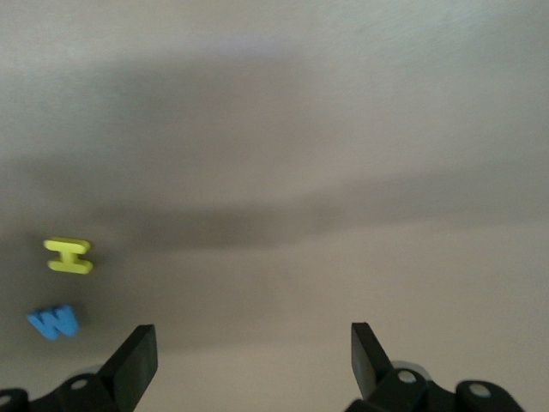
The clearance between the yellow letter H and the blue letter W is 43mm.
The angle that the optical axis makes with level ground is 65 degrees.
